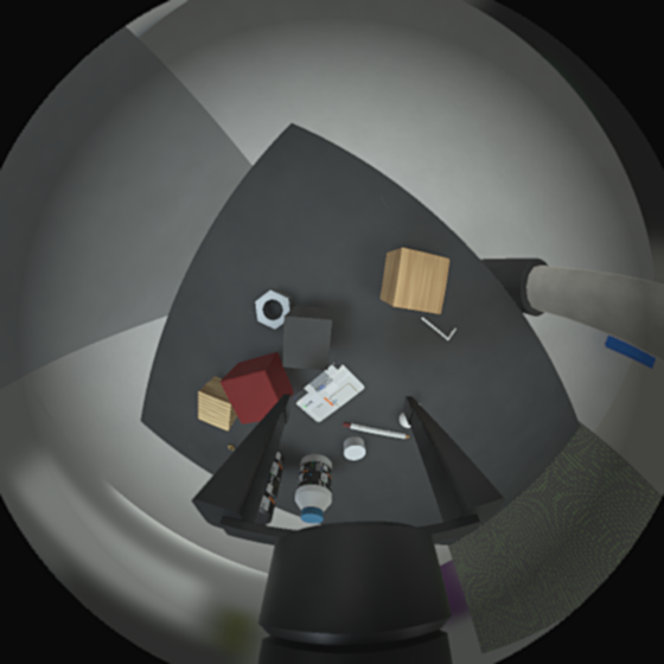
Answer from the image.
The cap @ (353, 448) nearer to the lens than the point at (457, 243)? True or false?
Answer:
false
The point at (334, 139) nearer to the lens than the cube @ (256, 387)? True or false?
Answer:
false
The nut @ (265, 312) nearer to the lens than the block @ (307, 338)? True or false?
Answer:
false
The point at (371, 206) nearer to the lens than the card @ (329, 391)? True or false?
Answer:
true
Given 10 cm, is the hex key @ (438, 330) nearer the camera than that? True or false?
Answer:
false
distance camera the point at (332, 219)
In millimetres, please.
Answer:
245
